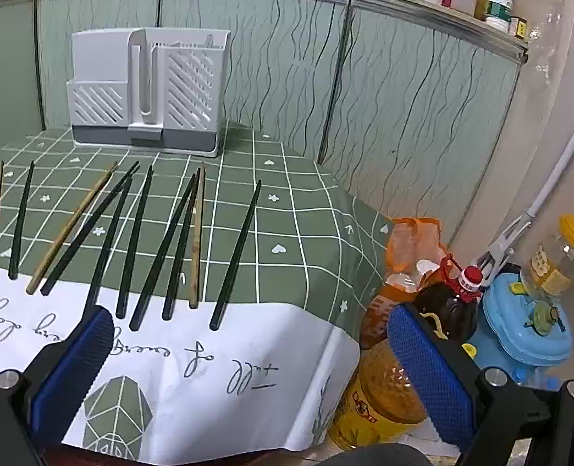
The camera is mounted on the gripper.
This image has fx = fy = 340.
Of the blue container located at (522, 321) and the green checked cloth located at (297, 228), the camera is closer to the green checked cloth.
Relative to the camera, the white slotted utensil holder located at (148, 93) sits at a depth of 42 cm.
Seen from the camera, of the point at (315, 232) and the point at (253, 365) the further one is the point at (315, 232).
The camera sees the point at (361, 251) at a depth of 42 cm.
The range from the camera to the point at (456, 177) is 80 cm.
